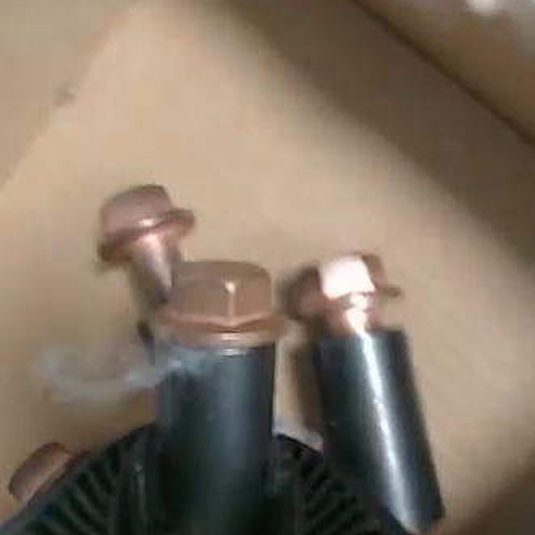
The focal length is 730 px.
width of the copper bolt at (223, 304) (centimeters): 1.6
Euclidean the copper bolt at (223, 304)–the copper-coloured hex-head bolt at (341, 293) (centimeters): 2.8
